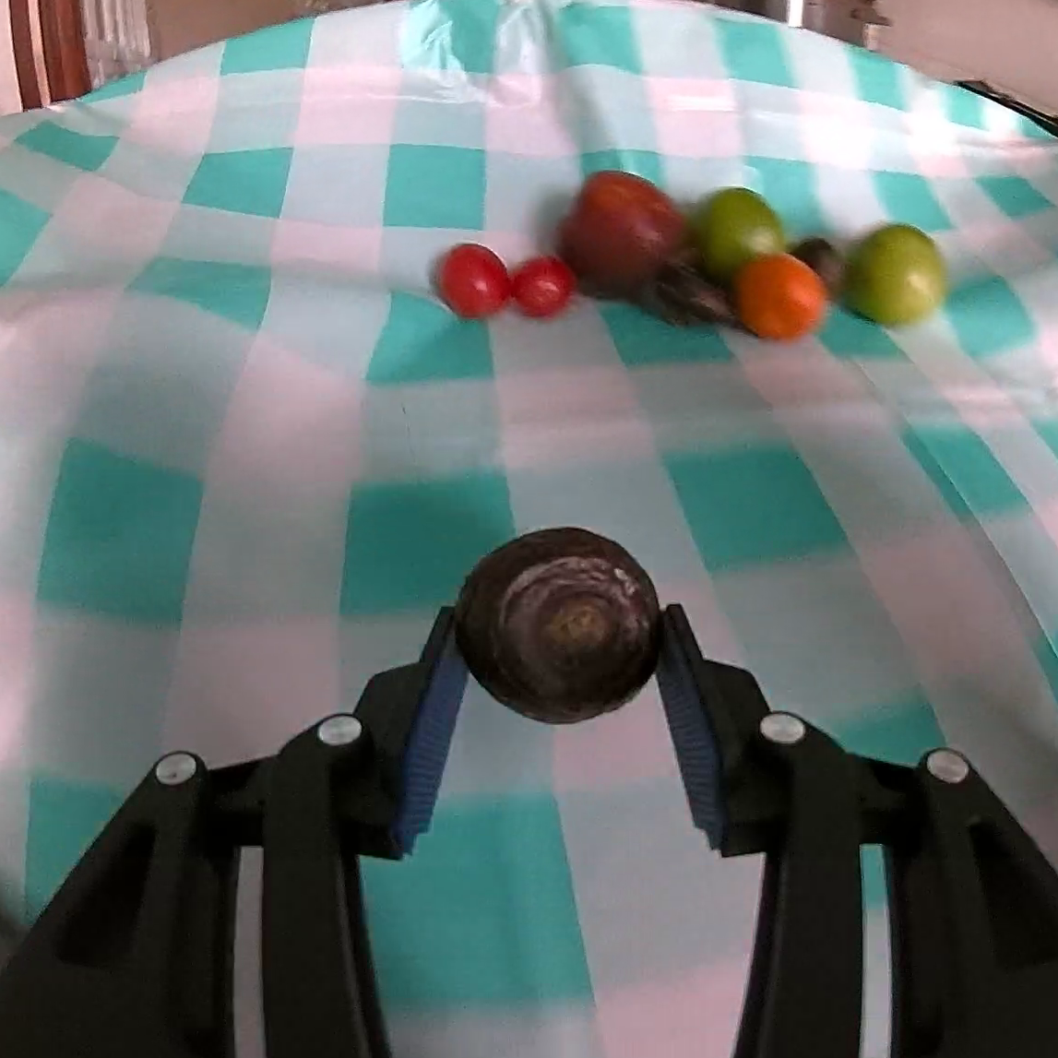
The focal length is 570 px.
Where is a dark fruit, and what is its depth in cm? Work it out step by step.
Location: (560, 622)
Edges: (464, 663), (655, 590)
Size in the image = sqrt((655 - 464)**2 + (663 - 590)**2) = 204 px
True size ~ 4.1 cm
Distance = focal length * true size / size in the image = 570 * 4.1 / 204 = 11.5 cm
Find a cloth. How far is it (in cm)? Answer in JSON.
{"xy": [198, 357], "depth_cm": 17.2}
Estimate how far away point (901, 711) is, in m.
0.14
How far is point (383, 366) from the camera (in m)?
0.24
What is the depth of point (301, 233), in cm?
25.6
